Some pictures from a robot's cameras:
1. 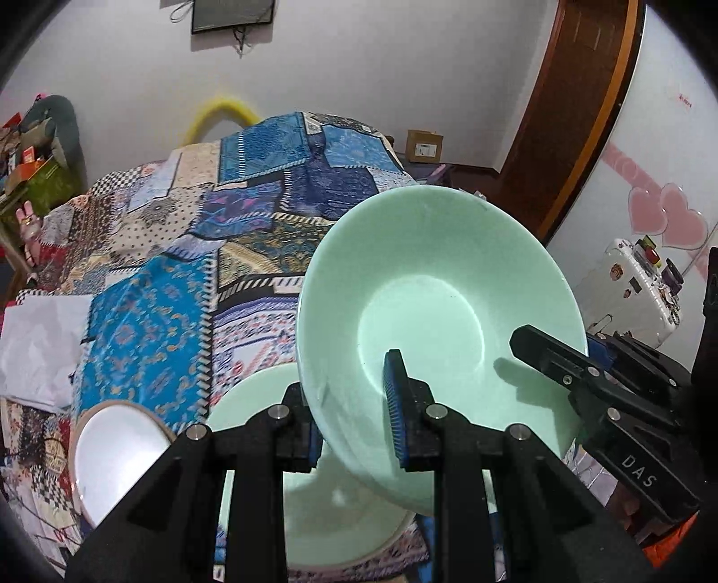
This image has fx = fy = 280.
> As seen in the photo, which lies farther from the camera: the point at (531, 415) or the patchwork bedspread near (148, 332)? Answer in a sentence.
The patchwork bedspread near (148, 332) is the farther one.
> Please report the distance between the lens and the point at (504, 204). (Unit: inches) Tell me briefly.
80.2 inches from the camera.
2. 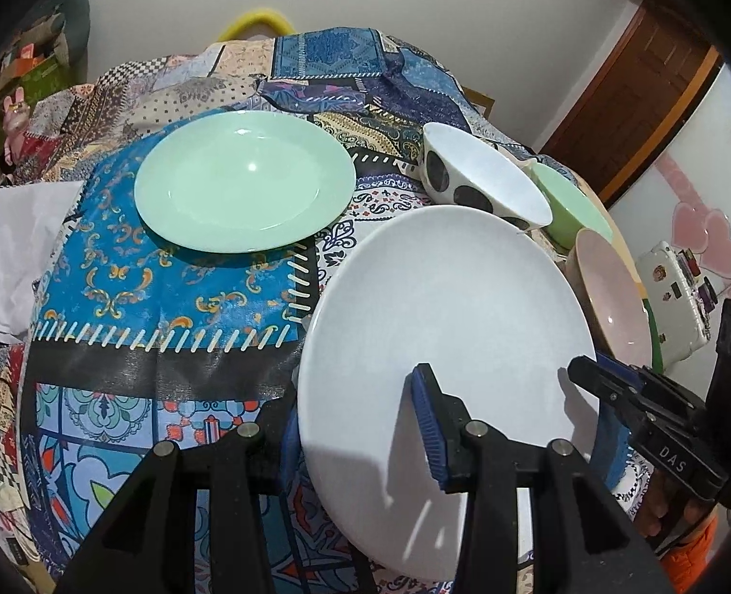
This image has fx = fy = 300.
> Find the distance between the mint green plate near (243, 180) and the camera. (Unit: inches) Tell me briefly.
Around 8.4 inches.
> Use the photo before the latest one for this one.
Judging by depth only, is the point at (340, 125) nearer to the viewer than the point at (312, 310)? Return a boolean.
False
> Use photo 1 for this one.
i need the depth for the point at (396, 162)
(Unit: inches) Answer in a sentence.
It's roughly 28.0 inches from the lens.
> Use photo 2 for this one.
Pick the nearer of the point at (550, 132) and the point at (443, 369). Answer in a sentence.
The nearer one is the point at (443, 369).
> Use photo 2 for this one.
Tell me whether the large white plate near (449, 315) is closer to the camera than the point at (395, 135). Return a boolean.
True
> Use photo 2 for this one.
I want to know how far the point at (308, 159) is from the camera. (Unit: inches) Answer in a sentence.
It's 9.6 inches away.
